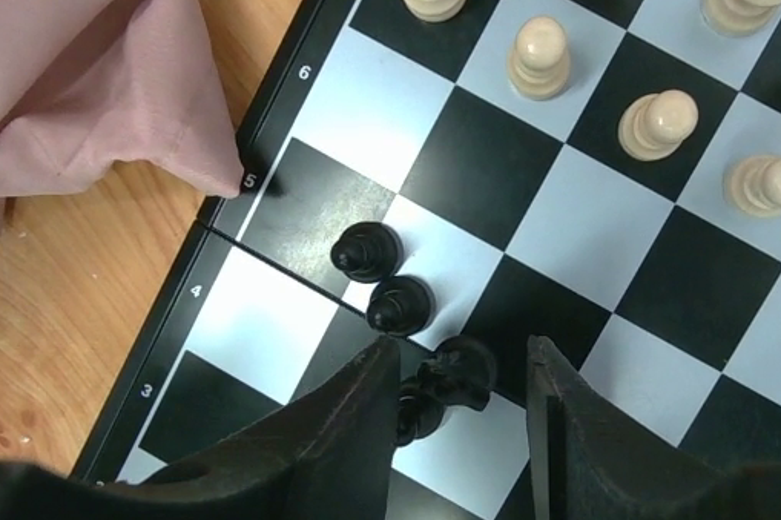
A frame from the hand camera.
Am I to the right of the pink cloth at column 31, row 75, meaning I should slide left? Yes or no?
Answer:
Yes
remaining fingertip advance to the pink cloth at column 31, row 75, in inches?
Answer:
2in
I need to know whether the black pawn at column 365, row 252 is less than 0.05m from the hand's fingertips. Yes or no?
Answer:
Yes
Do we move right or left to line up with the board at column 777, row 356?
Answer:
Right
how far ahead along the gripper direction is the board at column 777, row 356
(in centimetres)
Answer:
1cm
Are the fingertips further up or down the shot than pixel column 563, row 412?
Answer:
Up
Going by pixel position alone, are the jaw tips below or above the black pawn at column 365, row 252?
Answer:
Below
